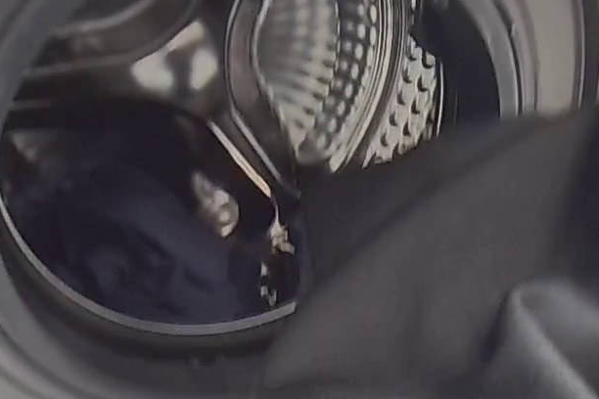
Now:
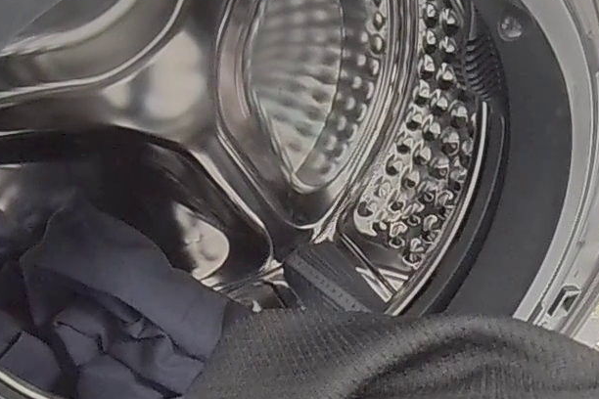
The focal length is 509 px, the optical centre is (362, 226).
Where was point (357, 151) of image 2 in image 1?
[354, 129]
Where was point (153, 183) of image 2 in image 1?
[174, 149]
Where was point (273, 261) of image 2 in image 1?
[279, 226]
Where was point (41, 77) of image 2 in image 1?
[89, 52]
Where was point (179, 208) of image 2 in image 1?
[196, 175]
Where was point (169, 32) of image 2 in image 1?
[186, 21]
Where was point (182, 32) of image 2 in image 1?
[197, 22]
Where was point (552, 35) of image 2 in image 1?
[467, 0]
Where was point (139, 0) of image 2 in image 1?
out of view
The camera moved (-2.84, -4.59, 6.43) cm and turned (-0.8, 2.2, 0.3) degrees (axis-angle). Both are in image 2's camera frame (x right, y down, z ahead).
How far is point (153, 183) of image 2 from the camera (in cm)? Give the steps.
Same point in image 1: (174, 149)
Lens distortion: too large to triangulate
Depth by eye ≈ 43.6 cm
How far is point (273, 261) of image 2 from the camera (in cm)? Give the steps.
Same point in image 1: (279, 226)
Lens distortion: small
Without the rotation = (279, 226) rotated by (0.8, -2.2, -0.3) degrees = (259, 219)
Disparity in y = 219 − 261 = -42 px
Pixels from centre = 219 − 226 = -7 px
Depth = (focal length × move down − pixels from centre × move ahead) ÷ disparity = (509 × (-4.59) − (-7) × 6.43) ÷ (-42) = (-2336.31 − (-45.01)) ÷ (-42) = -2291.3 ÷ (-42) = 54.6 cm
